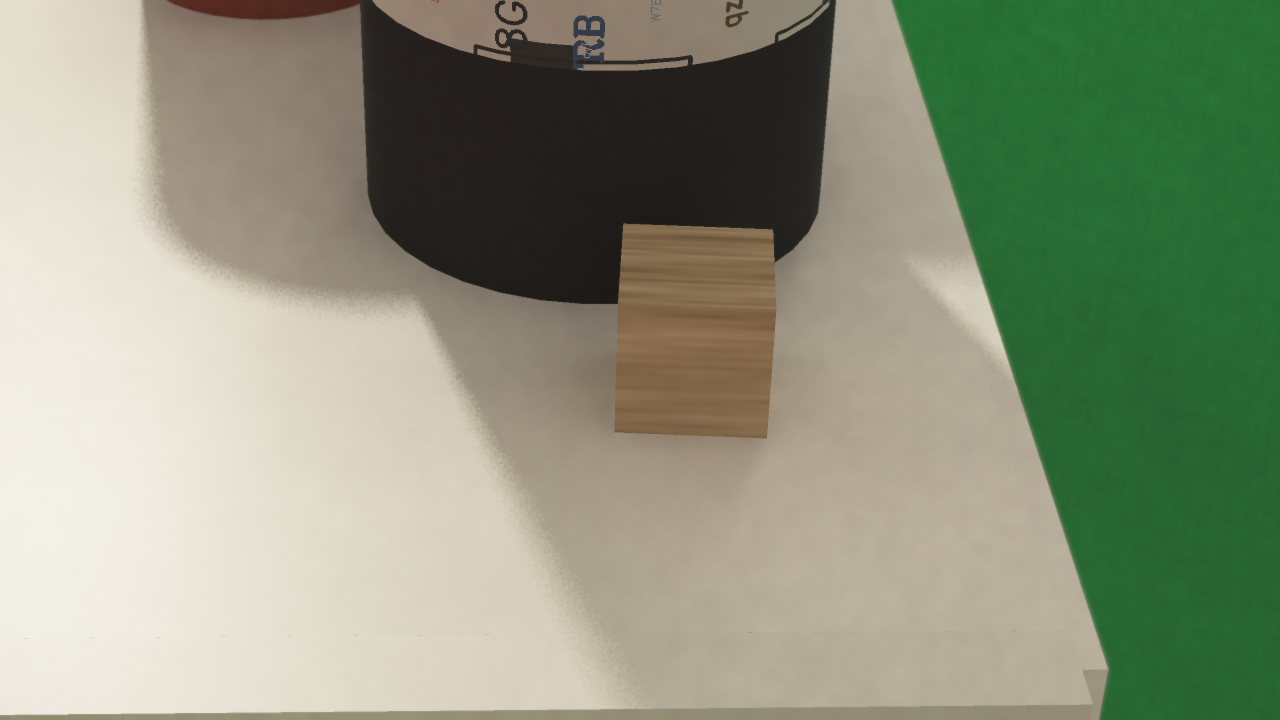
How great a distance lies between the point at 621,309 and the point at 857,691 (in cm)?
6.5

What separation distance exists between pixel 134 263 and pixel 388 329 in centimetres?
4.5

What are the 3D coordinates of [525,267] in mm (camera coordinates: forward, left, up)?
(354, 18, 14)

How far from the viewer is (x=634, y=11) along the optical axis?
32.9 centimetres

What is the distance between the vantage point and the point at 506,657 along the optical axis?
11.26 inches

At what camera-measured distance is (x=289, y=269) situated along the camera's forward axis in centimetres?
36.2

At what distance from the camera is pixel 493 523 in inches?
12.18

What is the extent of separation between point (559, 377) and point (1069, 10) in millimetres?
586

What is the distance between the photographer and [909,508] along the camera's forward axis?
315 mm

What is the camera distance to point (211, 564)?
0.30 metres

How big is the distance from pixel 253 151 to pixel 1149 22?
0.54 meters

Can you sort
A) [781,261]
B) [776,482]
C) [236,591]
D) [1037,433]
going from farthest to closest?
[1037,433] > [781,261] > [776,482] > [236,591]

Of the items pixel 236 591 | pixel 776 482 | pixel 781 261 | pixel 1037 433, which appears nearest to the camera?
pixel 236 591

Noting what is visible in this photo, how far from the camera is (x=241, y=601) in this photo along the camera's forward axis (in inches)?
11.59

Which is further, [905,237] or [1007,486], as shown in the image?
[905,237]

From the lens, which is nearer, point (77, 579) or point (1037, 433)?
point (77, 579)

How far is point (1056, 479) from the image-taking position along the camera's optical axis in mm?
981

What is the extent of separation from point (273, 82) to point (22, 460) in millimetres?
118

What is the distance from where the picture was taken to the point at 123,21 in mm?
435

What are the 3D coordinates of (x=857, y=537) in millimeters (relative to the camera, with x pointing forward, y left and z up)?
(309, -29, -24)

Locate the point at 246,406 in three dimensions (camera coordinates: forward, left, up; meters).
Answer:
(0.331, 0.056, -0.007)

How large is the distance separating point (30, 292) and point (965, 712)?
0.16 meters
